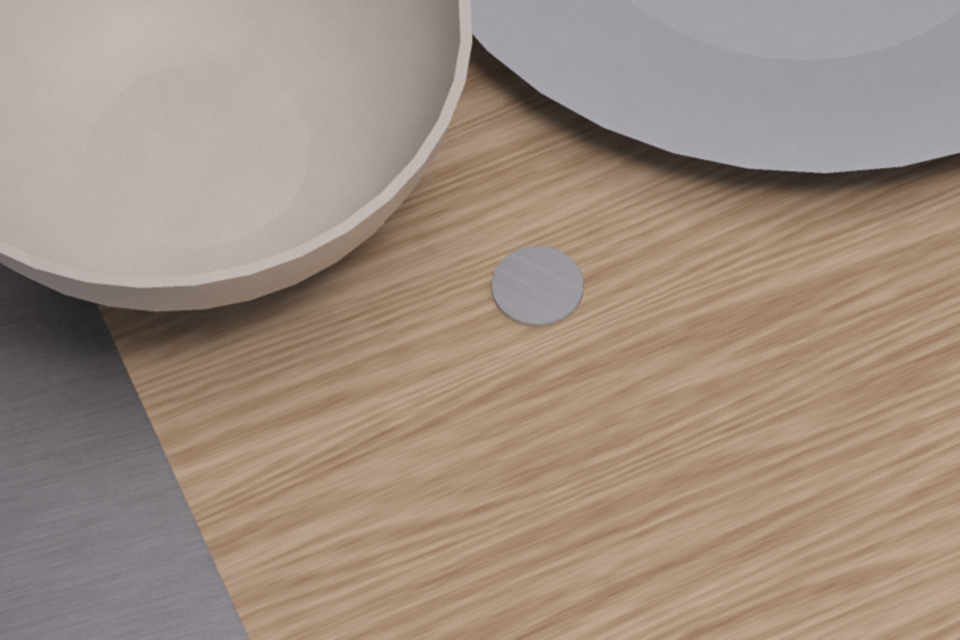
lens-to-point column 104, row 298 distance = 67.1 cm
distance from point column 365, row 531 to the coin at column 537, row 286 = 8.5 cm
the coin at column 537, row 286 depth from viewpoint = 72.3 cm
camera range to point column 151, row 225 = 73.4 cm
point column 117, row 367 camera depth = 71.6 cm
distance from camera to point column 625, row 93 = 73.8 cm
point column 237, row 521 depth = 69.1 cm
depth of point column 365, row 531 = 68.9 cm
